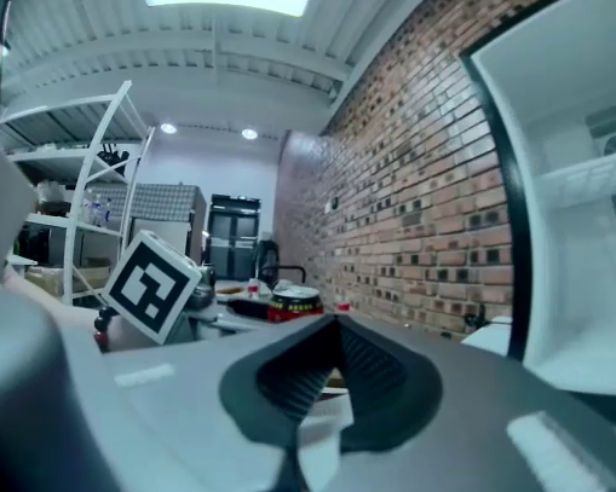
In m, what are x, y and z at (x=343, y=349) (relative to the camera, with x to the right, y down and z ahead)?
(0.019, 0.062, 0.101)

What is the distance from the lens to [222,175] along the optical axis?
5323mm

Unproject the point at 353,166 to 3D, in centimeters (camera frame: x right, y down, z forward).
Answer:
(32.5, -57.7, 121.3)

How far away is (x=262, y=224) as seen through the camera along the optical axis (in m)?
5.656

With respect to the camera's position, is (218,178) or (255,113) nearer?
(255,113)

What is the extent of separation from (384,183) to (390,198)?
0.111m

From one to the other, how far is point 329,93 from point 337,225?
1560 millimetres

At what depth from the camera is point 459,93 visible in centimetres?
41.1

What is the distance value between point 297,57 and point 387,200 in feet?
5.290

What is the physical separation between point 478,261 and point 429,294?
0.239 m

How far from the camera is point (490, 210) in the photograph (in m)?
0.386

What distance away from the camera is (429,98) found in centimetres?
55.2

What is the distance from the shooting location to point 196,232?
97.95 inches

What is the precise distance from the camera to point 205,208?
113.27 inches

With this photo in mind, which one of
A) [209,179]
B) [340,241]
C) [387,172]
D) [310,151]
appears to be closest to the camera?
[387,172]

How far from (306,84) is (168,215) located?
2350mm

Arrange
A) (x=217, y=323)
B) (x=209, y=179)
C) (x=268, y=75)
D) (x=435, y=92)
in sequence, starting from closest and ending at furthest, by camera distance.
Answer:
(x=217, y=323) < (x=435, y=92) < (x=268, y=75) < (x=209, y=179)

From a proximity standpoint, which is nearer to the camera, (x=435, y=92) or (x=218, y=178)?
(x=435, y=92)

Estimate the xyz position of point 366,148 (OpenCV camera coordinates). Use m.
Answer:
(0.373, -0.646, 1.060)

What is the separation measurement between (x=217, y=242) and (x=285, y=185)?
9.254 ft

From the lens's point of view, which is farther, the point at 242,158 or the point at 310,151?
the point at 242,158

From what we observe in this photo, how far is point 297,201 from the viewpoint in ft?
9.589

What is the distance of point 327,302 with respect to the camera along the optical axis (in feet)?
5.215
